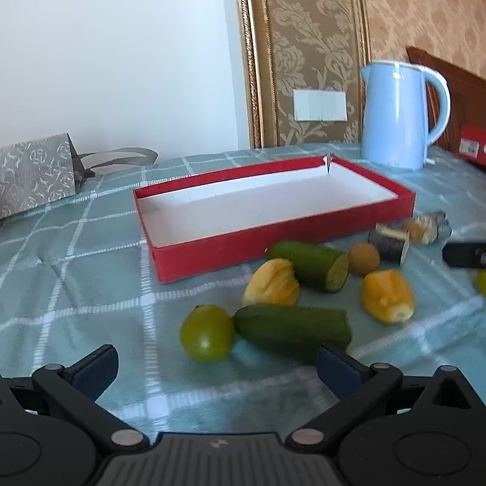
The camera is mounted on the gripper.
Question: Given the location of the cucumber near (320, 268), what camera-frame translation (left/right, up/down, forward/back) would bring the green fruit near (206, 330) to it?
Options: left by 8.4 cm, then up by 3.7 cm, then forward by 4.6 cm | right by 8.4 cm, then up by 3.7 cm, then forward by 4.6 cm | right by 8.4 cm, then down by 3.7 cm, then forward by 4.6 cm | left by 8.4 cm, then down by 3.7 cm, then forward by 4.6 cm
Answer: right by 8.4 cm, then up by 3.7 cm, then forward by 4.6 cm

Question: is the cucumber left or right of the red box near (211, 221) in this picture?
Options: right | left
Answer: right

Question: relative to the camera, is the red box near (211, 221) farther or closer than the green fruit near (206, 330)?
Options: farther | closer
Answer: farther

